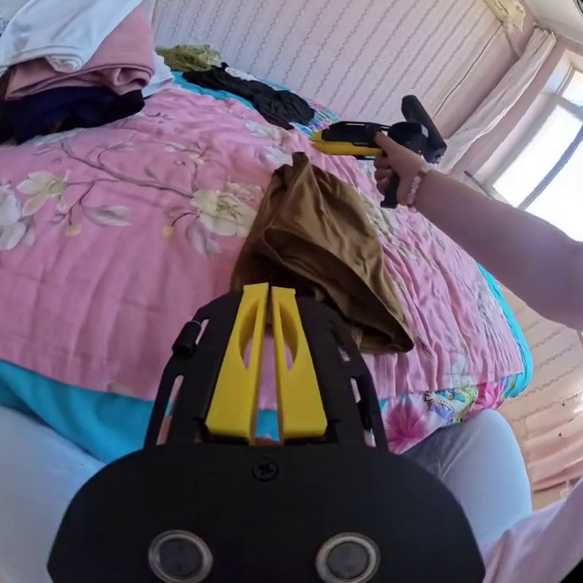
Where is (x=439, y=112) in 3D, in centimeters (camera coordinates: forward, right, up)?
(139.8, 126.4, 145.9)

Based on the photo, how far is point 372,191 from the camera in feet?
1.975

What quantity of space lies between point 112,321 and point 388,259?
416 mm

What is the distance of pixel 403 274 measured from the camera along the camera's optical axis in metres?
0.398

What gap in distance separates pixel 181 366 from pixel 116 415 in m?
0.130

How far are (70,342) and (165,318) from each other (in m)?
0.079

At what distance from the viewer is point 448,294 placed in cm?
47.1

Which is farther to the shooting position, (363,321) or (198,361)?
(363,321)

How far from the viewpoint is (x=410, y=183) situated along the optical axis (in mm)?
275

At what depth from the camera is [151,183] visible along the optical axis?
0.228 meters

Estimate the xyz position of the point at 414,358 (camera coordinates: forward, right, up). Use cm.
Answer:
(29.2, 16.8, -9.0)

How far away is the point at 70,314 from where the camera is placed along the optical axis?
0.426ft

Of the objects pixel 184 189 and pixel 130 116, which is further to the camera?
pixel 130 116

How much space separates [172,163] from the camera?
0.260 meters

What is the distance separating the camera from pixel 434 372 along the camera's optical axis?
30.3 cm

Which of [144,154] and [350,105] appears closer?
[144,154]

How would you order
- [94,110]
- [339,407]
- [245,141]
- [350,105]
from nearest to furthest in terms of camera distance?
[339,407] → [94,110] → [245,141] → [350,105]

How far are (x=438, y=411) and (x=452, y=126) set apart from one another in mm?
2334

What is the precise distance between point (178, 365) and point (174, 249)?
162 mm

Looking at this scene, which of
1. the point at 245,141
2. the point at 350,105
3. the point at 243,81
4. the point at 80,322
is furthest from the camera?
the point at 350,105

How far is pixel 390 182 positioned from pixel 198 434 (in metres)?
0.353

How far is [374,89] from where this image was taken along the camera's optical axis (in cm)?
131.3

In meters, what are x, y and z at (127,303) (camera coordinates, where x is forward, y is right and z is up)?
(0.160, -0.130, -0.010)
